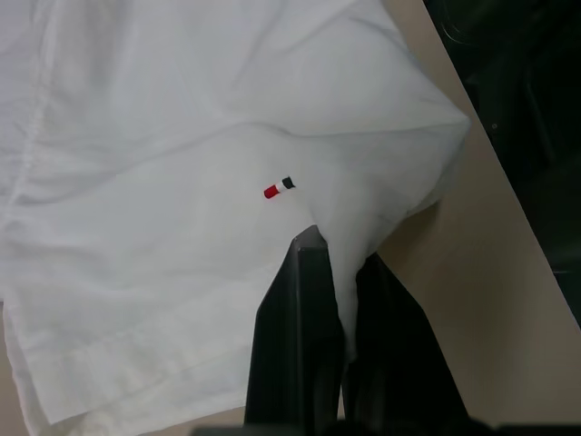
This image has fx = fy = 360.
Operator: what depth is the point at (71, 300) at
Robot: 18.9 cm or so.
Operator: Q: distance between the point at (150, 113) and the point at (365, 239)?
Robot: Roughly 15.8 cm.
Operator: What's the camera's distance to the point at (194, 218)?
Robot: The depth is 16.4 cm.
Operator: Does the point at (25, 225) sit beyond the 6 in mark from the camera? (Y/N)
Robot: Y.
